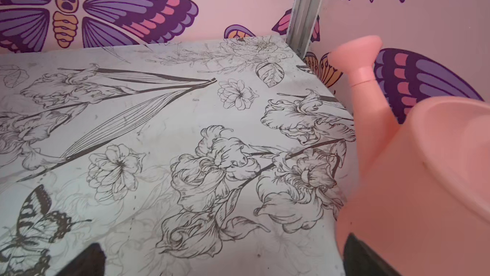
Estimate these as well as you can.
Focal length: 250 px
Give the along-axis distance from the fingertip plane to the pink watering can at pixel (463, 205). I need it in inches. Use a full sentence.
Ignoring sideways offset, the pink watering can at pixel (463, 205) is ahead of the fingertips along the approach axis by 0.9 inches.
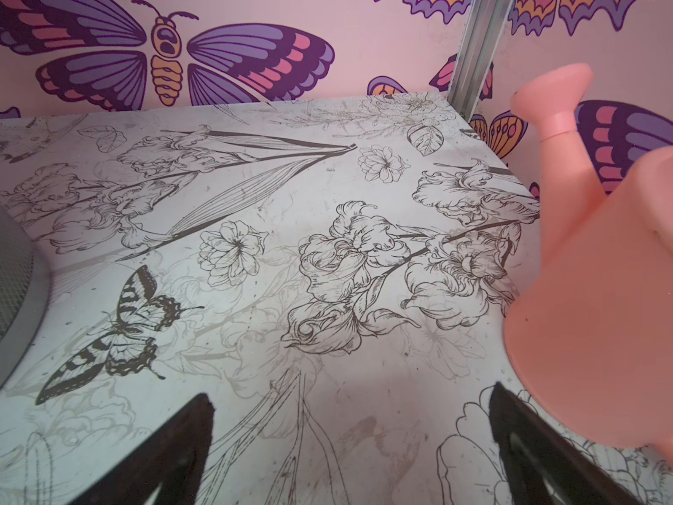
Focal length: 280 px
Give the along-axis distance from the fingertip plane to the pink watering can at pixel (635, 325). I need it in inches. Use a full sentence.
Ignoring sideways offset, the pink watering can at pixel (635, 325) is ahead of the fingertips along the approach axis by 1.0 inches.
